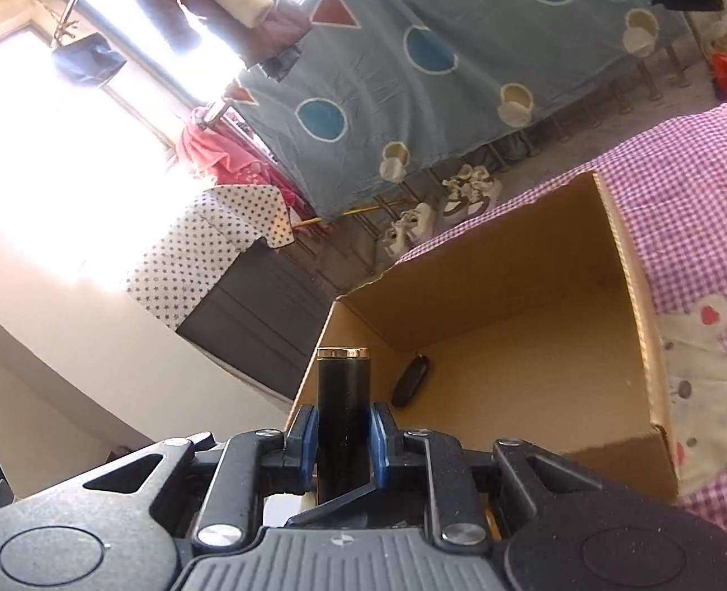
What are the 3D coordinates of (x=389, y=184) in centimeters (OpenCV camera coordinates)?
(11.4, -47.5, 177.5)

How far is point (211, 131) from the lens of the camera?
177.3cm

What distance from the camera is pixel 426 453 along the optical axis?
8.7cm

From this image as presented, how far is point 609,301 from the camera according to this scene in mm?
318

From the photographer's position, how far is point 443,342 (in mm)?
451

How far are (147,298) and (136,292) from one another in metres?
0.04

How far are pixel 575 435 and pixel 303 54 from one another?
5.211 ft

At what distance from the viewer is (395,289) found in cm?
41.6

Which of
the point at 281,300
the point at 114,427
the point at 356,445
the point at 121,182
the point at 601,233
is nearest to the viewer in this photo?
the point at 356,445

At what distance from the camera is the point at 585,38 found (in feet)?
3.46

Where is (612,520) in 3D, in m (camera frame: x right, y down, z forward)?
(0.043, 0.037, 0.055)

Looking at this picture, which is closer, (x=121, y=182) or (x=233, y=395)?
(x=233, y=395)

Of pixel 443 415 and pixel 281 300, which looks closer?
pixel 443 415

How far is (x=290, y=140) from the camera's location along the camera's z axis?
1.72 meters

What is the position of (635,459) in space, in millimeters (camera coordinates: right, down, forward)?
(121, 70, 147)

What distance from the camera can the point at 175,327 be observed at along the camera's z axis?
108.9 cm

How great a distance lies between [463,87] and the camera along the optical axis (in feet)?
4.44

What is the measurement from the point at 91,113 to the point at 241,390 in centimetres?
164.5

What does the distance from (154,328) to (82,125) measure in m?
1.36

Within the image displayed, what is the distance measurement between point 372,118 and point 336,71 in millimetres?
240

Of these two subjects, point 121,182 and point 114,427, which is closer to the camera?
point 114,427

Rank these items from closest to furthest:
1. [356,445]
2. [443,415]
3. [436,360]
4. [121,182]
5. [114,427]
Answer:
[356,445], [443,415], [436,360], [114,427], [121,182]

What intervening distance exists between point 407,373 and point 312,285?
1.15 meters
